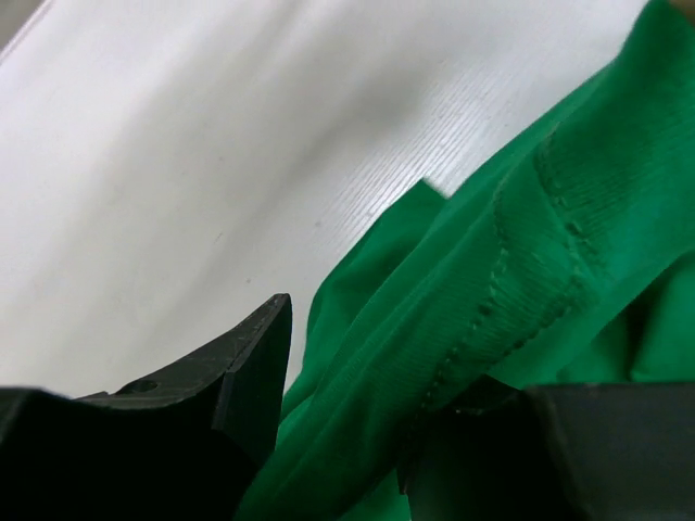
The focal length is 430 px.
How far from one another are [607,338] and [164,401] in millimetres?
308

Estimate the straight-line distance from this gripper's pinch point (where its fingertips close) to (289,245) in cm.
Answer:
20.2

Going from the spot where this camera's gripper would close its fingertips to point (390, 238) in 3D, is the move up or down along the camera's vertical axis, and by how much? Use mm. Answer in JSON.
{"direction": "up", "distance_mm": 38}

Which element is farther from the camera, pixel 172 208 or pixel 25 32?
pixel 25 32

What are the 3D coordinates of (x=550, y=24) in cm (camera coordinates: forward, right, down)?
(35.5, 16.8, -20.4)

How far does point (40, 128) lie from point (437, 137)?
35.3 centimetres

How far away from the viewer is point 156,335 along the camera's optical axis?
0.341 m

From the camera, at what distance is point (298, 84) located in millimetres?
364

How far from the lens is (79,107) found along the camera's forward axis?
1.243 ft

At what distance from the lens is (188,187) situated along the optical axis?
1.176 feet

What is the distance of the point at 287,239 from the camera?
0.344m

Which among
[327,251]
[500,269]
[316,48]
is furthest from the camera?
[316,48]

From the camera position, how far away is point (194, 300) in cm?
34.3

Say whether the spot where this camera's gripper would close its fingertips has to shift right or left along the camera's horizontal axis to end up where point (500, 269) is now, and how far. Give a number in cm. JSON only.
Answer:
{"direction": "right", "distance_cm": 3.1}

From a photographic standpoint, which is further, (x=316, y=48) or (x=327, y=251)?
(x=316, y=48)

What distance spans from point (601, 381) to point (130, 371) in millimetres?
353

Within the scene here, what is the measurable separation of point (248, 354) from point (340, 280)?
23.7cm

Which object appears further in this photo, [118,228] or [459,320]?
[118,228]

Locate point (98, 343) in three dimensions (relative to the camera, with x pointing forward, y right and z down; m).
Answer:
(0.345, -0.206, 0.063)

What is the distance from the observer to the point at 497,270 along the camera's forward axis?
0.235 ft

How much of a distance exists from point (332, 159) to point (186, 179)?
0.414ft

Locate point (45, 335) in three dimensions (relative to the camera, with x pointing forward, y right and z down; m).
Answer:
(0.350, -0.254, 0.058)

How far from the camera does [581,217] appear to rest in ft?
0.228

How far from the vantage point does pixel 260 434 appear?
0.099 m

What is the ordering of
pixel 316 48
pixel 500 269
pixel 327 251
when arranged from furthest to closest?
1. pixel 316 48
2. pixel 327 251
3. pixel 500 269

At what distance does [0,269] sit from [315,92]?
0.311 metres

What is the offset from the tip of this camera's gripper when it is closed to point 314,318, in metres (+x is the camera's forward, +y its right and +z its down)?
(0.180, -0.022, 0.024)
